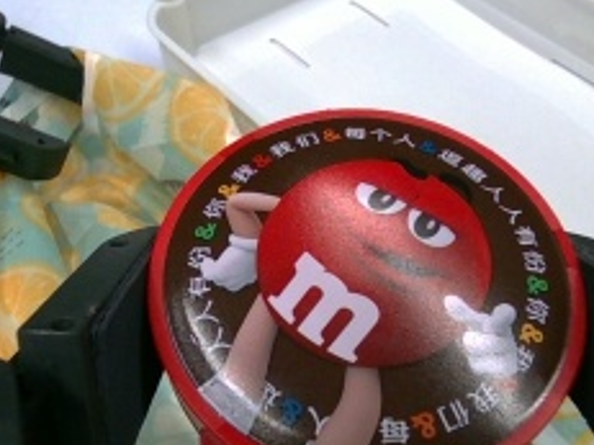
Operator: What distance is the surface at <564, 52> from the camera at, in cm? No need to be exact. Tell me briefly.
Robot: The surface at <564, 52> appears at a camera distance of 33 cm.
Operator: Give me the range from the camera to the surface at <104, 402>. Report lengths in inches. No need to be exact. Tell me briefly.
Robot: From the lens, the surface at <104, 402> is about 3 in away.
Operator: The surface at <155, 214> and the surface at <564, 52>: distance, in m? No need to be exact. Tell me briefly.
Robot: A string stretched from the surface at <155, 214> to the surface at <564, 52> would measure 0.26 m.
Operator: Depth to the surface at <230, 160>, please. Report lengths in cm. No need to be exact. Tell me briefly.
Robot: From where the picture was taken, the surface at <230, 160> is about 10 cm away.
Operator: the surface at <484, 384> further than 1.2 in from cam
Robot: Yep.
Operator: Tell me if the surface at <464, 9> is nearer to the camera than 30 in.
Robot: Yep.
